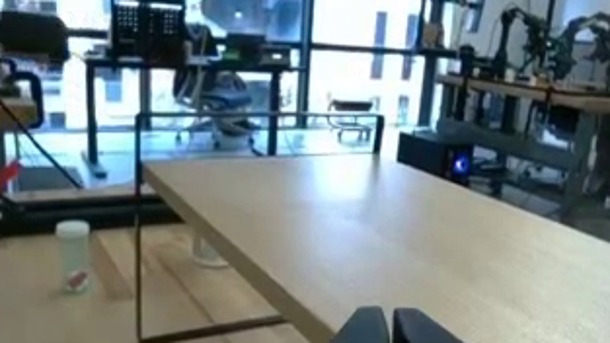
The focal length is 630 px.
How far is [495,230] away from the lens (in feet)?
1.111

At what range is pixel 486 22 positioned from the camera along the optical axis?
448.4cm

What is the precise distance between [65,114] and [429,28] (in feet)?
8.166

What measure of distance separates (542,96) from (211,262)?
2.932 metres

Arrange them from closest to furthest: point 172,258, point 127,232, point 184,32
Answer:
point 172,258, point 127,232, point 184,32

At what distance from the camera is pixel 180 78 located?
4320 mm

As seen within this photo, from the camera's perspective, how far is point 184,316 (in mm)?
534

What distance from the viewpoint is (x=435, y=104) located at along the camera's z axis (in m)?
4.745

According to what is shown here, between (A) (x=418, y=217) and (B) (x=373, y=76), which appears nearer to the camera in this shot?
(A) (x=418, y=217)

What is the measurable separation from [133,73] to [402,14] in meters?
1.976

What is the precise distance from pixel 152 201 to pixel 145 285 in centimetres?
22.5

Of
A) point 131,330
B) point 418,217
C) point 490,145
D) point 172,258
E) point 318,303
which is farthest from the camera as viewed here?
point 490,145

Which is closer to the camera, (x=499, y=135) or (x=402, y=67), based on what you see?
(x=499, y=135)

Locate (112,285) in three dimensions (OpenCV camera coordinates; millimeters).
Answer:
(-177, 106, 589)

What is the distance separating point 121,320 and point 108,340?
0.105 feet

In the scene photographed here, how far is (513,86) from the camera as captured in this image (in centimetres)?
344.3

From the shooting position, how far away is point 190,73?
4351 millimetres

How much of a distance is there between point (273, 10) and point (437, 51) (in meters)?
1.141

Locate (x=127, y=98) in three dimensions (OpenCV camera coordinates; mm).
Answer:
(-1112, -451, 4143)

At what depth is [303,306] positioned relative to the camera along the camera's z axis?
0.232 m

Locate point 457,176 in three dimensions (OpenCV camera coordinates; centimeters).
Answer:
(88.1, 3.2, 362.8)

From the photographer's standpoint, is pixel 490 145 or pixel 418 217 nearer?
pixel 418 217

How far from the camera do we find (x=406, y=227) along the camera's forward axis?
33.6 centimetres
